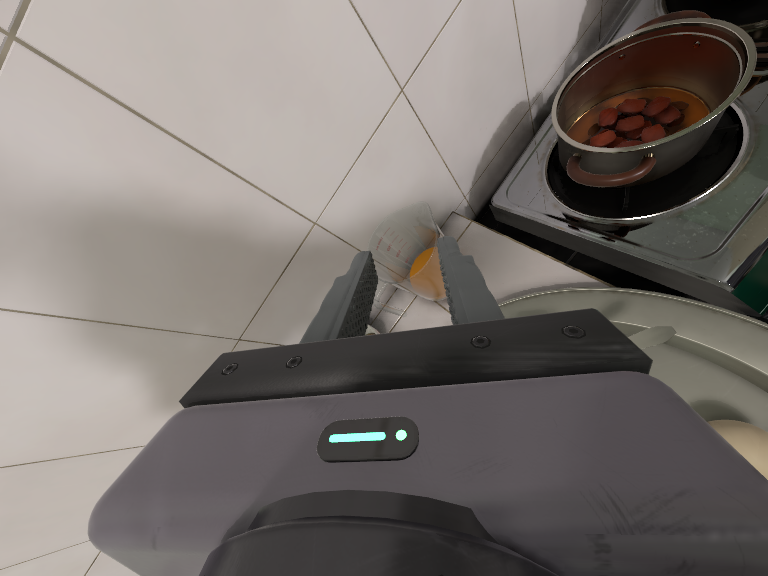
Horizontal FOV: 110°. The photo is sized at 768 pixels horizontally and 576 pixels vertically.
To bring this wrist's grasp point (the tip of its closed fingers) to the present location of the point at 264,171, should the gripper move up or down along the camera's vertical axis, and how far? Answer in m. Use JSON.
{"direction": "up", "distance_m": 0.107}

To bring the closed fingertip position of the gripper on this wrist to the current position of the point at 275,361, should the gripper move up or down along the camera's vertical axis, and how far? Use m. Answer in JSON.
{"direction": "down", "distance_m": 0.040}

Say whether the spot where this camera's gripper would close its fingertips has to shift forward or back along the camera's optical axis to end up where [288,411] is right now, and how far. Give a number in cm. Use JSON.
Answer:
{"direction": "back", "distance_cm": 12.5}

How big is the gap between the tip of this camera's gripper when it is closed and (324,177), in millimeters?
213

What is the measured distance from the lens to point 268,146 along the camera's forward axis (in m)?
0.282

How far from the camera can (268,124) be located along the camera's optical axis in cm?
27.1

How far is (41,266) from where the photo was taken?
0.745ft

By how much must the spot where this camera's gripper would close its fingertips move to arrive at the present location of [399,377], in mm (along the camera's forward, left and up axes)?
(-122, 12, -39)

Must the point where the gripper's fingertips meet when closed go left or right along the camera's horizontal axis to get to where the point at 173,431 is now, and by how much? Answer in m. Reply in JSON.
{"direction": "left", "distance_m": 0.063}

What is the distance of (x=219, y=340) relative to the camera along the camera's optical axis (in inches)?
14.51

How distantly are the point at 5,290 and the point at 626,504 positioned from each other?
1.283 ft

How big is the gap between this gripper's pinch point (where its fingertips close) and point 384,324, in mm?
374

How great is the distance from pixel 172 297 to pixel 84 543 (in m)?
0.454

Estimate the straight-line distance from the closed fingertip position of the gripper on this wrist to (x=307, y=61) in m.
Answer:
0.235

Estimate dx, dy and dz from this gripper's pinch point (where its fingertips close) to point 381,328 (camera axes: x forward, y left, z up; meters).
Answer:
(0.364, 0.020, -0.101)

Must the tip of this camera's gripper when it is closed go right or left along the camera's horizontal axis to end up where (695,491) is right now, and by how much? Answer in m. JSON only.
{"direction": "right", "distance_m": 0.024}

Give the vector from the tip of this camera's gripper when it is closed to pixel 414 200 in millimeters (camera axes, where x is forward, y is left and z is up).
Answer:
(270, -36, 128)

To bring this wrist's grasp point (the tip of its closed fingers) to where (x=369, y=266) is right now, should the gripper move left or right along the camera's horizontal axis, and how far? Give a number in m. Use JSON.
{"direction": "left", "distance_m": 0.024}

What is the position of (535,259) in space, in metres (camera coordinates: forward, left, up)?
(0.422, -0.237, 0.045)

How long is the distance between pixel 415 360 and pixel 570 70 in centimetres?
72.8
